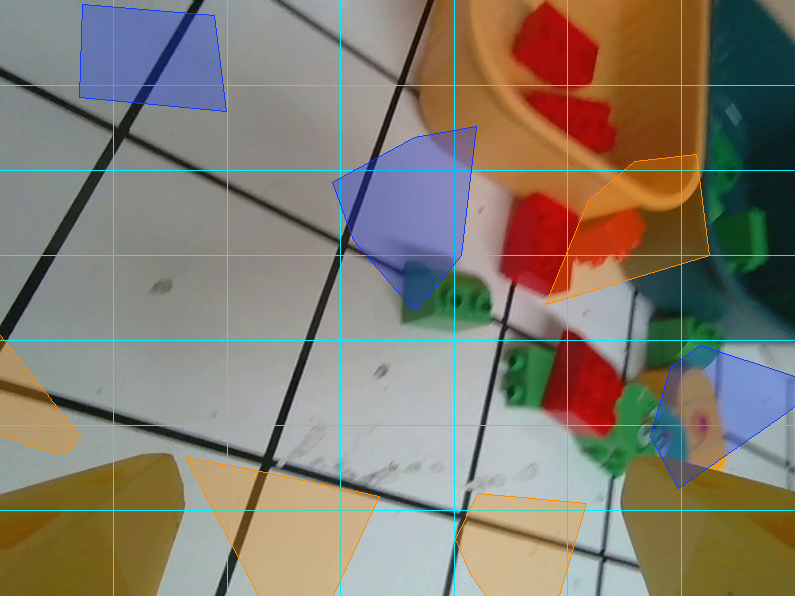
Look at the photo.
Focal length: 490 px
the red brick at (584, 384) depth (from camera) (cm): 24.0
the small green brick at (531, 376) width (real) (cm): 2.3
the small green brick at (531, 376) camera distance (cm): 24.9
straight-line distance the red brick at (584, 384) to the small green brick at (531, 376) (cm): 2.6
